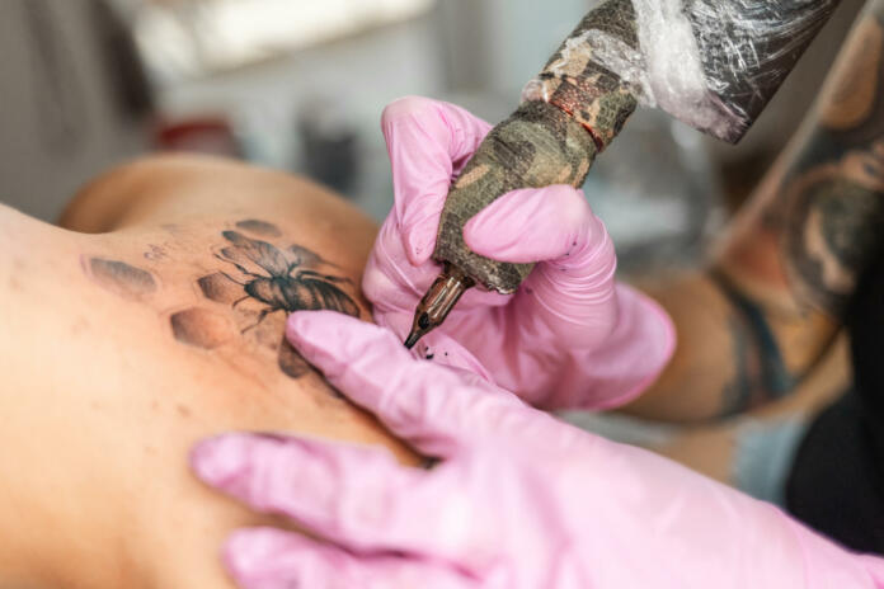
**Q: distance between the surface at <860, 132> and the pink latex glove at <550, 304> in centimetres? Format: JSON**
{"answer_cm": 17.9}

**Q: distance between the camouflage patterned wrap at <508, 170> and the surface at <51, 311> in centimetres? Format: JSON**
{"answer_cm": 14.8}

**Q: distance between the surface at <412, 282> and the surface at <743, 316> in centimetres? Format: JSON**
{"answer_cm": 22.5}

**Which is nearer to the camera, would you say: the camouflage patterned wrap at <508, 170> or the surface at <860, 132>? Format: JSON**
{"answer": "camouflage patterned wrap at <508, 170>"}

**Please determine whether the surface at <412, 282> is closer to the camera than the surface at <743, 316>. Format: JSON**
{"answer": true}

